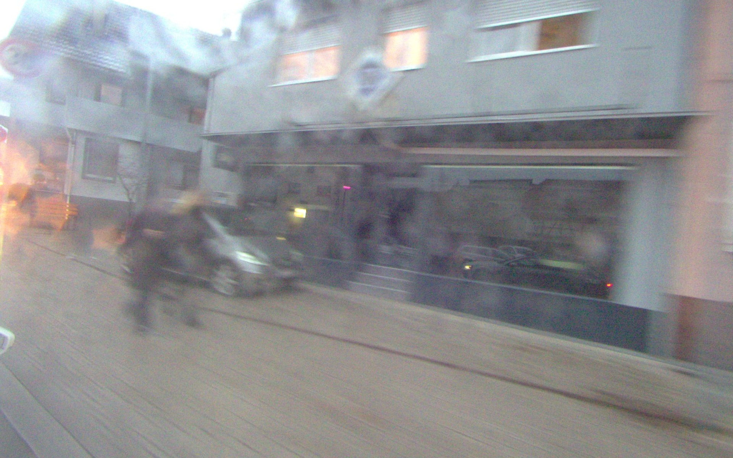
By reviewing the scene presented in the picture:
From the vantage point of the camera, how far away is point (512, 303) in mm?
6669

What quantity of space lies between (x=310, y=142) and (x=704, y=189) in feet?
23.6

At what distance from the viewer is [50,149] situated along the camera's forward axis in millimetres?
15902

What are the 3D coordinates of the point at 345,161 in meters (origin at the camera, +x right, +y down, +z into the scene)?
(-0.51, -1.68, 8.44)

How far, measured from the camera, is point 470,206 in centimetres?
1202

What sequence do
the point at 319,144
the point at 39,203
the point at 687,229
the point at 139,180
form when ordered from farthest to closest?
the point at 39,203, the point at 139,180, the point at 319,144, the point at 687,229

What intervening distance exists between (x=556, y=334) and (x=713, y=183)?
3070 millimetres

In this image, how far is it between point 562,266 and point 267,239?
5.34 meters

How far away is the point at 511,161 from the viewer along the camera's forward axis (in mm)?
6781

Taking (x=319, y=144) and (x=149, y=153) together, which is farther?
(x=149, y=153)

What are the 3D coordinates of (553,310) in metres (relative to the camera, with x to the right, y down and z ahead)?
(3.11, 1.15, 6.32)

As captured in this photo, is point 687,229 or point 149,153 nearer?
point 687,229

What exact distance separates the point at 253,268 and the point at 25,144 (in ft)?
51.5

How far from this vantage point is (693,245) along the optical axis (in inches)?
218

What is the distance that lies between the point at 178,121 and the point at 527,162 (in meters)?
15.3

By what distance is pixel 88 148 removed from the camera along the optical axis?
50.1 feet

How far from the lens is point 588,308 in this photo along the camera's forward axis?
6.09 metres

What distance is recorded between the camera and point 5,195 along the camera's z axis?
1510cm

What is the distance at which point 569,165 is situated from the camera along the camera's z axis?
633 centimetres

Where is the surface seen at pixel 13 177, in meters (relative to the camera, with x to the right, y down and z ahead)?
(-14.40, -2.40, 15.30)

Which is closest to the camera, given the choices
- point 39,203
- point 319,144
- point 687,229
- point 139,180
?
point 687,229

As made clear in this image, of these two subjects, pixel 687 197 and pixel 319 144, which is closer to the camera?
pixel 687 197

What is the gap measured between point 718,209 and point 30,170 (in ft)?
70.9
